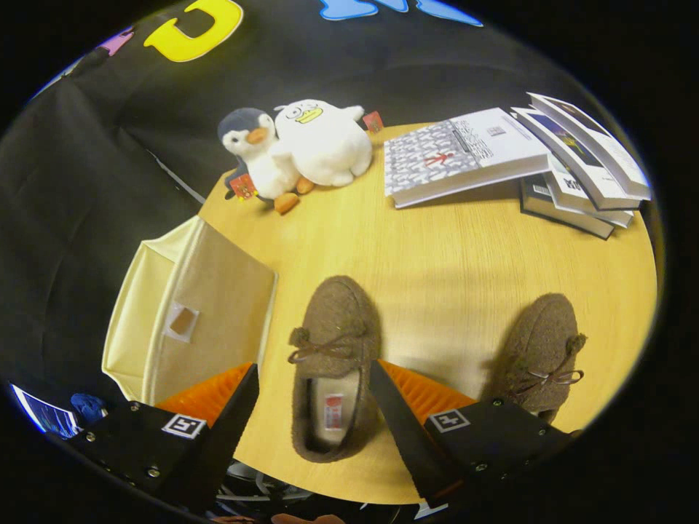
Q: Guess how far pixel (382, 358) is from the lens.
A: About 24.7 cm
Q: Guess how far pixel (303, 221) is from the lens.
A: About 40.6 cm
Q: Guess how far the duck at (324, 142) is from the lens.
A: About 33.6 cm
Q: Guess how far the table at (459, 268) is from the lens.
A: About 26.8 cm
Q: Guess how far pixel (226, 136) is from the lens.
A: About 30.6 cm
